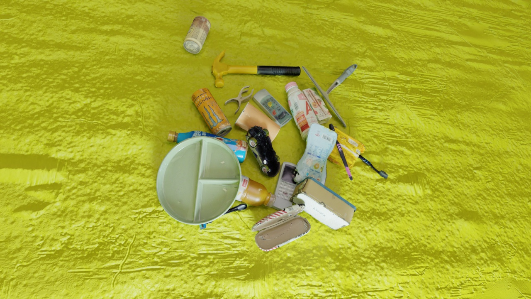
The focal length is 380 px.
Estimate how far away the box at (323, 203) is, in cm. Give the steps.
Endpoints: (296, 186), (350, 222)
Actual size ~ 18.1 cm
Size in pixels = sqrt((350 - 296)**2 + (222 - 186)**2) = 65 px
Distance from the camera = focal length * actual size / size in pixels = 380 * 18.1 / 65 = 105.8 cm
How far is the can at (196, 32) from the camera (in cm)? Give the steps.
Endpoints: (204, 17), (189, 52)
Actual size ~ 12.4 cm
Size in pixels = sqrt((204 - 189)**2 + (52 - 17)**2) = 38 px
Distance from the camera = focal length * actual size / size in pixels = 380 * 12.4 / 38 = 124.0 cm
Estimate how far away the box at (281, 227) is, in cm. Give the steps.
Endpoints: (255, 243), (306, 219)
Actual size ~ 14.9 cm
Size in pixels = sqrt((306 - 255)**2 + (243 - 219)**2) = 56 px
Distance from the camera = focal length * actual size / size in pixels = 380 * 14.9 / 56 = 101.1 cm
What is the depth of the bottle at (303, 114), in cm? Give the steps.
Endpoints: (285, 85), (307, 135)
Actual size ~ 17.2 cm
Size in pixels = sqrt((307 - 285)**2 + (135 - 85)**2) = 55 px
Distance from the camera = focal length * actual size / size in pixels = 380 * 17.2 / 55 = 118.8 cm
